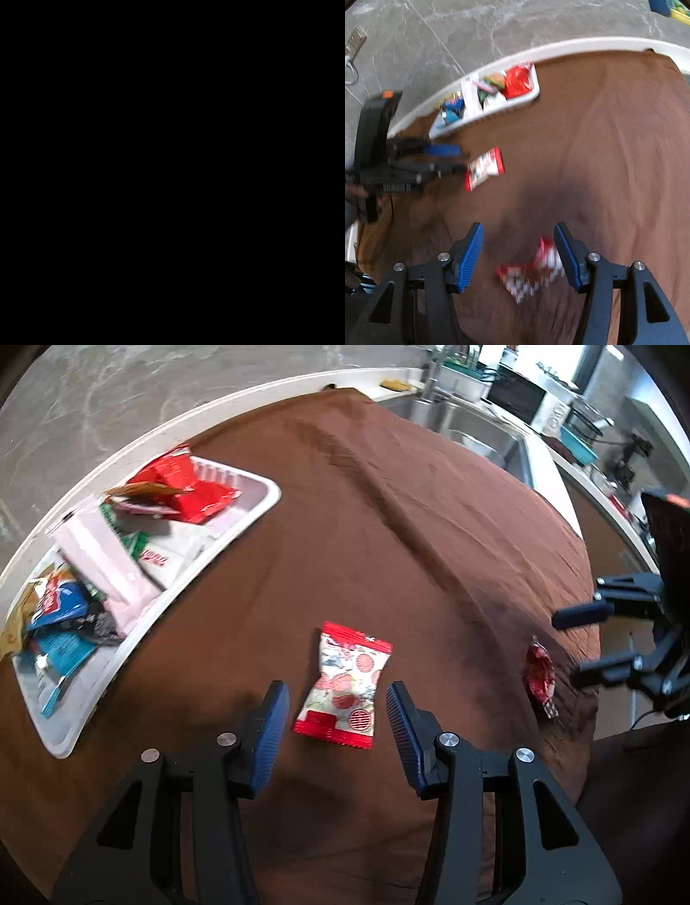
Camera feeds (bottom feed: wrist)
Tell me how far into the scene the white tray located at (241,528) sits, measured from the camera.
The white tray located at (241,528) sits about 20 centimetres away.
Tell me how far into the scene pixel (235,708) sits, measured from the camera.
Pixel (235,708) sits about 16 centimetres away.
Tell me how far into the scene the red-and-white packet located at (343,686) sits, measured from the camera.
The red-and-white packet located at (343,686) sits about 17 centimetres away.
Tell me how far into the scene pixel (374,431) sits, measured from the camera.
Pixel (374,431) sits about 36 centimetres away.
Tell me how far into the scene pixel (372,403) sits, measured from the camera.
Pixel (372,403) sits about 44 centimetres away.
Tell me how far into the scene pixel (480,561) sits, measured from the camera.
Pixel (480,561) sits about 25 centimetres away.
